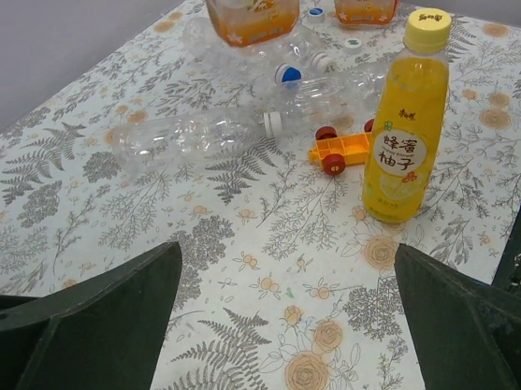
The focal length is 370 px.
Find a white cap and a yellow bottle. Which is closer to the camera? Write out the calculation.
White cap: at (273, 124), depth: about 46.1 cm
Yellow bottle: at (408, 121), depth: about 29.6 cm
Depths: 29.6 < 46.1
Closer to the camera: yellow bottle
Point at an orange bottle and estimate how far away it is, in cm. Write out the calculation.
Location: (250, 12)
Edge pixels: (209, 13), (298, 13)
Span in the image = 298 - 209 = 89 px
True span: about 9.8 cm
Depth = focal length * true span / span in the image = 370 * 9.8 / 89 = 40.7 cm
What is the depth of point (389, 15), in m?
0.61
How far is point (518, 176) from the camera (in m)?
0.43
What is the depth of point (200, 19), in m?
0.70
